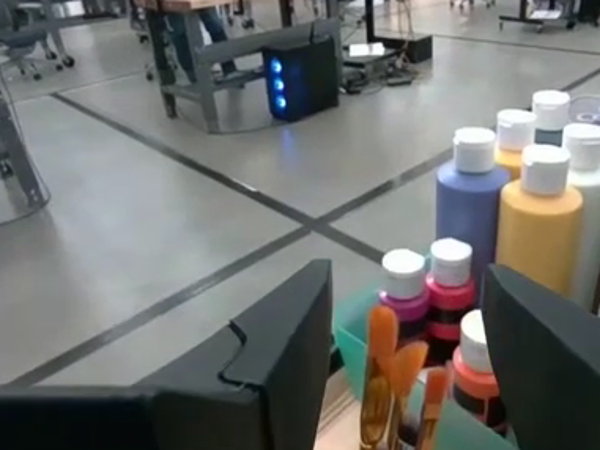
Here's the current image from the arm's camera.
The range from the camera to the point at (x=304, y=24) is 3.487 m.
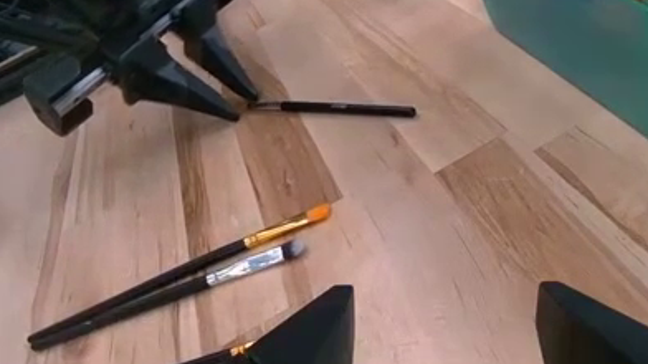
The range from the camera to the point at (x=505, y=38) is 0.321 m.
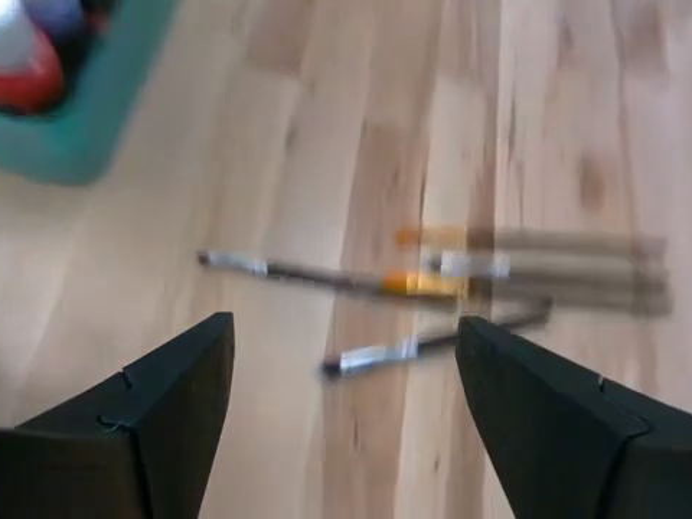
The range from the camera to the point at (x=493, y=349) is 0.091 m.
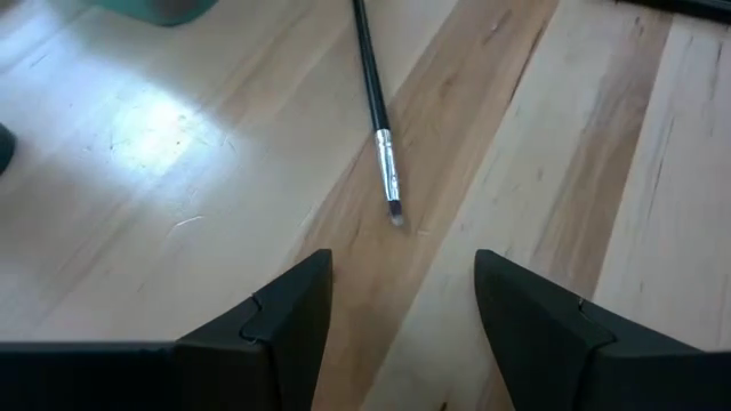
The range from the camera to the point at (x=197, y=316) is 0.117 m.
